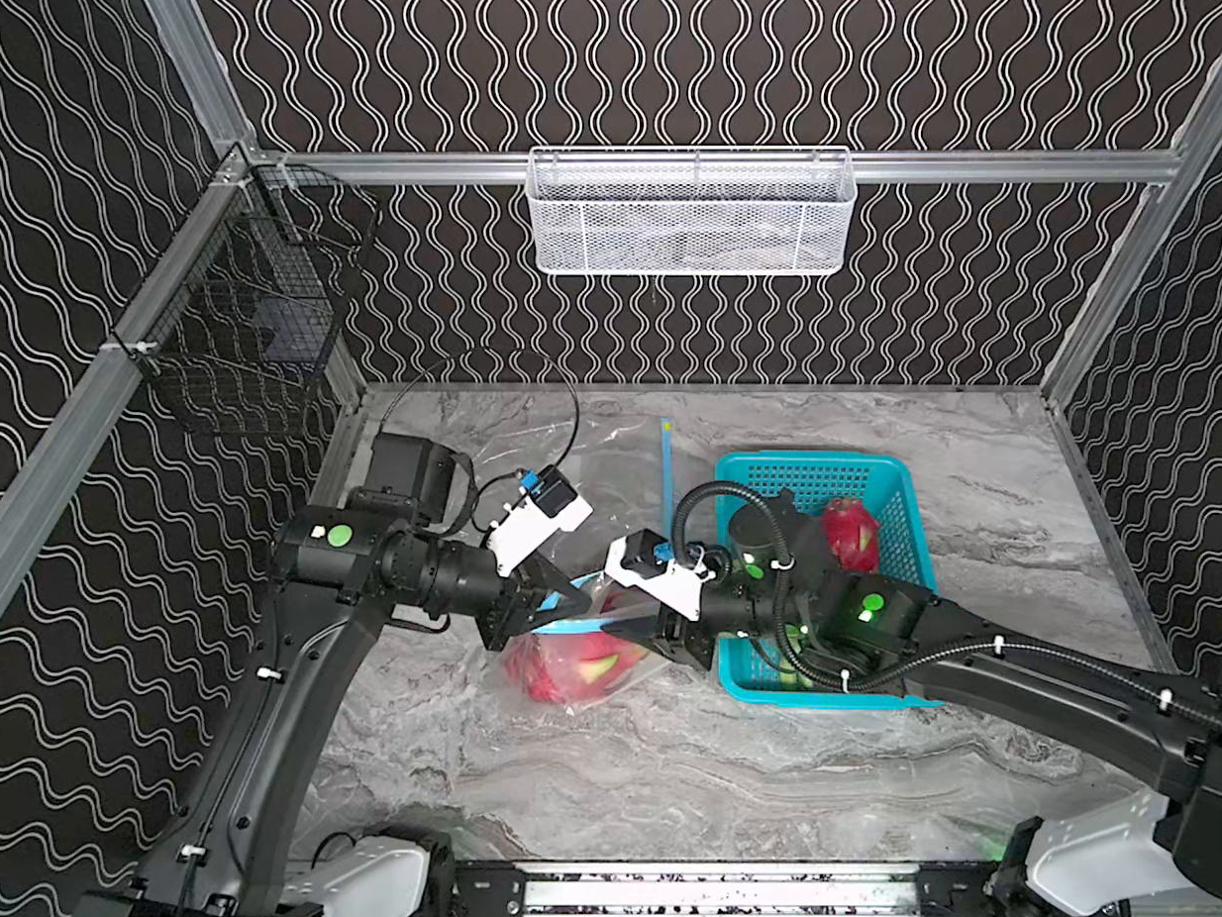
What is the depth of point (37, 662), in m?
0.642
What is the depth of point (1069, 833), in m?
0.614
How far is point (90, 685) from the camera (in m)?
0.702
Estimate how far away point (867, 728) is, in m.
0.881
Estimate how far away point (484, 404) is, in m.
1.199
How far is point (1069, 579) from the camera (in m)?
1.006
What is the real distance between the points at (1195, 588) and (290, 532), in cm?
102.4
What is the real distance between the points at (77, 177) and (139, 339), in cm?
15.2
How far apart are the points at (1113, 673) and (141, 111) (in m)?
1.022
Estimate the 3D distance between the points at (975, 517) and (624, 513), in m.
0.511
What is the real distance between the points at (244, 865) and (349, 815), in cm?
48.1
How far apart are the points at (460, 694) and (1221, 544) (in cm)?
93.3
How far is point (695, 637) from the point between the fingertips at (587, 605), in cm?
10.6
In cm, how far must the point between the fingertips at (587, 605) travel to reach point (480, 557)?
12.1
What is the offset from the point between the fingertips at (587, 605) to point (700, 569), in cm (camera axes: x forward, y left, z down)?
-8.0, -10.0, -4.4
